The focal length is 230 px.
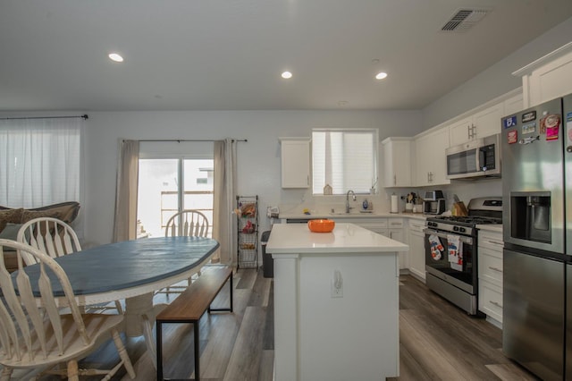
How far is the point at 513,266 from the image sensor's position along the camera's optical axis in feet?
5.59

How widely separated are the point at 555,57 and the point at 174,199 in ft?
16.0

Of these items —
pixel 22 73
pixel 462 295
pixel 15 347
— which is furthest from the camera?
pixel 22 73

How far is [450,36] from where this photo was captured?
2.33 metres

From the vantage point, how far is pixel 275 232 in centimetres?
202

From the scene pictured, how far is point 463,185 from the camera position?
3295 mm

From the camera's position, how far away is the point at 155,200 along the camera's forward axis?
4.31 metres

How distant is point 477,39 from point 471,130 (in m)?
0.94

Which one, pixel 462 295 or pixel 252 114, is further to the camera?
pixel 252 114

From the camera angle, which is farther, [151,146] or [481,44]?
[151,146]

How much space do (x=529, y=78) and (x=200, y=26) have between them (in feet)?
9.06

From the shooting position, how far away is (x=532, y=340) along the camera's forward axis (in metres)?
1.57

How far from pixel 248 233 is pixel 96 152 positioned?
318 centimetres

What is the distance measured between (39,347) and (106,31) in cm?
258

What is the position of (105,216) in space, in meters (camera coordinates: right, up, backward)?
(-3.30, -0.48, -4.27)

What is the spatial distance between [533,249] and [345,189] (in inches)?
113

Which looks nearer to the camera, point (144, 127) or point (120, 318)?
point (120, 318)

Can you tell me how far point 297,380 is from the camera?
1.42m

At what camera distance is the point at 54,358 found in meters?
1.15

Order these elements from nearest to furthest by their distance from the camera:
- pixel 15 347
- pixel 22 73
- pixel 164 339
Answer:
pixel 15 347 → pixel 164 339 → pixel 22 73

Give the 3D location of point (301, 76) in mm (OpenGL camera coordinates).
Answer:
(206, 1504, -3084)

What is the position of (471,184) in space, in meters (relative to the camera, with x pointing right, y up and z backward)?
(2.51, 0.08, -3.16)

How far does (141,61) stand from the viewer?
8.95ft
